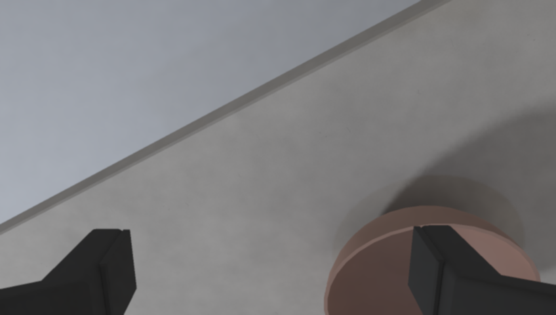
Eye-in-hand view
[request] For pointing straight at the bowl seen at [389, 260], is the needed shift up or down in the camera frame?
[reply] down
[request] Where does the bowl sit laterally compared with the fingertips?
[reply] right 11.1 cm
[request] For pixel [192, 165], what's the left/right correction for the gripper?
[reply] left 6.8 cm
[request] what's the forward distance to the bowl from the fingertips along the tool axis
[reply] around 26.4 cm
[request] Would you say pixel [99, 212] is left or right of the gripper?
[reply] left
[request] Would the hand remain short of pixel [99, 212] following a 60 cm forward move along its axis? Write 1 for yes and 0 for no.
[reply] 0
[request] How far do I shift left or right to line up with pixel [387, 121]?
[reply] right 9.1 cm
